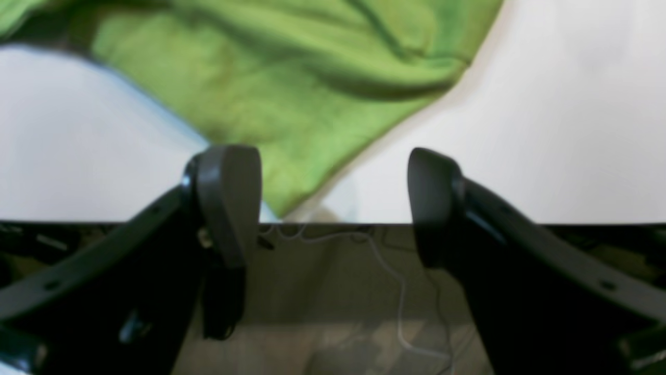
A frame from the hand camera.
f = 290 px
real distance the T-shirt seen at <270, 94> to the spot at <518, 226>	11.5 centimeters
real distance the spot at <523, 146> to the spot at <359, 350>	98.2 centimeters
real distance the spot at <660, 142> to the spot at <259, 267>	87.5 centimeters
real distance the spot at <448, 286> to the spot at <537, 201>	92.1 centimeters
